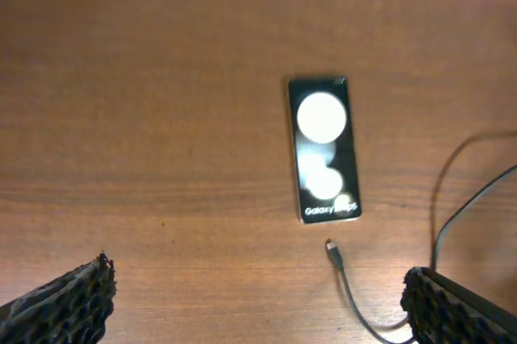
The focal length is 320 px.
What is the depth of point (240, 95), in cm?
35.2
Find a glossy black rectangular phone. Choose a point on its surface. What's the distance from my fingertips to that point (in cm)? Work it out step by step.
Where the fingertips would meet: pixel (262, 281), depth ≈ 9.5 cm
Glossy black rectangular phone: pixel (328, 189), depth ≈ 35.4 cm
Forward = object depth - fingertip depth = 35.4 - 9.5 = 25.9 cm
Right of the fingertips ≈ 7.1 cm
Down from the fingertips ≈ -1.2 cm
Total distance = √(forward² + right² + down²) = √(25.9² + 7.1² + (-1.2)²) = 26.9 cm
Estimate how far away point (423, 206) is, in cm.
37.2
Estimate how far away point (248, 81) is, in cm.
35.5
